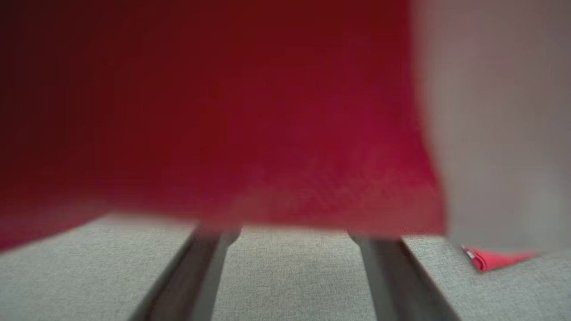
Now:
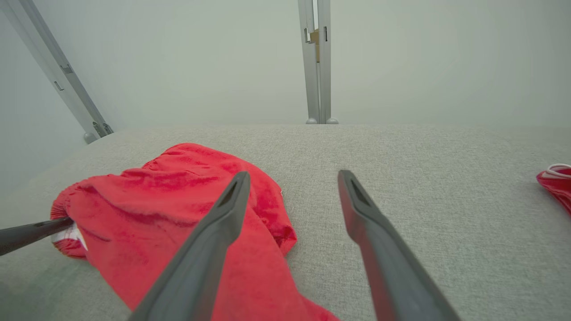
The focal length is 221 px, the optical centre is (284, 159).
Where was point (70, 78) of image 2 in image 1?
out of view
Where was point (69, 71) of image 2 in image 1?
out of view
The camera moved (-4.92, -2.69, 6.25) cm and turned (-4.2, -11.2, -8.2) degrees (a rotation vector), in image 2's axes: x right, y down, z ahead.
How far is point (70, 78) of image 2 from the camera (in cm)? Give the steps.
Match in image 1: out of view, so can't triangulate
Depth by eye ≈ 87.8 cm
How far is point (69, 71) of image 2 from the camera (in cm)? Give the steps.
Match in image 1: out of view, so can't triangulate
Depth by eye ≈ 87.4 cm
